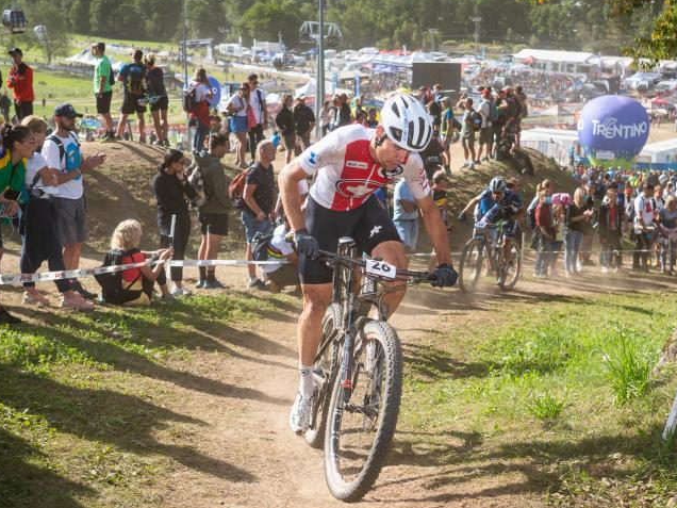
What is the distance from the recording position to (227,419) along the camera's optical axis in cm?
726

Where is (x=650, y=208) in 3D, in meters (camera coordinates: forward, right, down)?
(21.49, 7.84, -1.15)

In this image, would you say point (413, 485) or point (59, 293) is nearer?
point (413, 485)

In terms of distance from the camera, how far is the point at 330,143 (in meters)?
6.23

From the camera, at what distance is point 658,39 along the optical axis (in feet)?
41.3

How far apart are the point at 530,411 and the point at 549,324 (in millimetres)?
5395

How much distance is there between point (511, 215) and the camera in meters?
15.3

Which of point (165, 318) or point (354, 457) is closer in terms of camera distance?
point (354, 457)

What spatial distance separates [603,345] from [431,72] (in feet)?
111

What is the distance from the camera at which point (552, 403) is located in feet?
21.4

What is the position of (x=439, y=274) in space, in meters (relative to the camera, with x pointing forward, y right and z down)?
(5.58, 0.65, 0.13)

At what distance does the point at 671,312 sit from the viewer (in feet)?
43.1

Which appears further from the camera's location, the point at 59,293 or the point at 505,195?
the point at 505,195

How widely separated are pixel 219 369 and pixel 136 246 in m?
2.45

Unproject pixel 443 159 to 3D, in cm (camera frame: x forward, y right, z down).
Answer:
(2450, 298, -269)

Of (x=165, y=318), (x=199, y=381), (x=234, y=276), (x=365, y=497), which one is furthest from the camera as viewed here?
(x=234, y=276)

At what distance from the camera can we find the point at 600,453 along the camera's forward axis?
226 inches

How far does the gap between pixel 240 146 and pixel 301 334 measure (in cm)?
1515

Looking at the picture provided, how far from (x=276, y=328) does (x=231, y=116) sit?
1090 centimetres

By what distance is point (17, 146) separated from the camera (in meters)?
8.60

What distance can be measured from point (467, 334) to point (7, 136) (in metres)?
5.93

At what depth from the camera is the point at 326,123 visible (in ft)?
83.8

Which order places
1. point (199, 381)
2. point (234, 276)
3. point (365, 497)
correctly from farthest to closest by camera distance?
point (234, 276), point (199, 381), point (365, 497)
